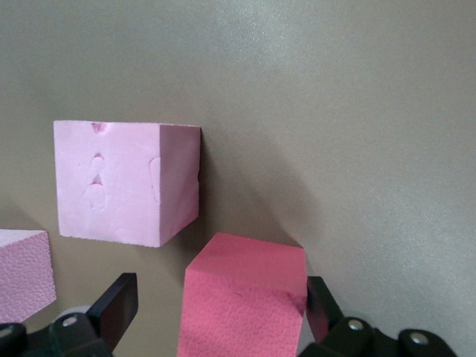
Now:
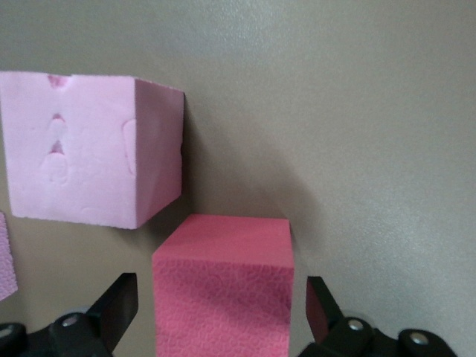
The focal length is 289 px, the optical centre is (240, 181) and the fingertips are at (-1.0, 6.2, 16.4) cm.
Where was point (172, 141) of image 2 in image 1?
[191, 171]
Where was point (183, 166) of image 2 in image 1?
[200, 191]
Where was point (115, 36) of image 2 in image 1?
[143, 82]
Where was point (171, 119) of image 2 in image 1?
[189, 152]
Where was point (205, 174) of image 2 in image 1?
[219, 198]
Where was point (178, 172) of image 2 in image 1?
[195, 197]
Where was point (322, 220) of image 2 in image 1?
[328, 229]
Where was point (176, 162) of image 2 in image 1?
[194, 189]
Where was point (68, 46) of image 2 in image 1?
[104, 90]
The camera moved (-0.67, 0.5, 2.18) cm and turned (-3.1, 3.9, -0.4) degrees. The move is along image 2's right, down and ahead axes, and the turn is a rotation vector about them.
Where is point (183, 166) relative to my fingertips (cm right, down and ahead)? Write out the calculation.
Same point in image 1: (200, 191)
Lens distortion: small
Without the rotation = (200, 191) rotated by (3.1, -3.9, 0.4) degrees = (180, 175)
Disparity in y = 175 - 166 = 9 px, too small to triangulate
Estimated depth ≈ 17.5 cm
Right of the camera = (x - centre x) × depth / focal length = (183 - 240) × 17.5 / 289 = -3.5 cm
Down from the camera = (y - centre y) × depth / focal length = (166 - 181) × 17.5 / 289 = -0.9 cm
Offset = (right, down, depth) - fingertips = (-3.5, -0.9, 17.5) - (-1.0, 6.2, 16.4) = (-2.5, -7.1, 1.1) cm
If I closed now, would that point be between the fingertips? no
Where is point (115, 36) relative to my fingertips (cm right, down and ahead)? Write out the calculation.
Same point in image 1: (143, 82)
Lens distortion: small
Without the rotation = (143, 82) rotated by (3.1, -3.9, 0.4) degrees = (119, 61)
Disparity in y = 61 - 36 = 25 px
Pixels from centre = 61 - 181 = -120 px
Depth = (focal length × move down - pixels from centre × move ahead) / disparity = (289 × 0.5 - (-120) × 2.18) / 25 = (144.5 - (-261.6)) / 25 = 406.1 / 25 = 16.2 cm
Right of the camera = (x - centre x) × depth / focal length = (115 - 240) × 16.2 / 289 = -7.0 cm
Down from the camera = (y - centre y) × depth / focal length = (36 - 181) × 16.2 / 289 = -8.1 cm
Offset = (right, down, depth) - fingertips = (-7.0, -8.1, 16.2) - (-1.0, 6.2, 16.4) = (-6.0, -14.3, -0.2) cm
If I closed now, would that point be between the fingertips? no
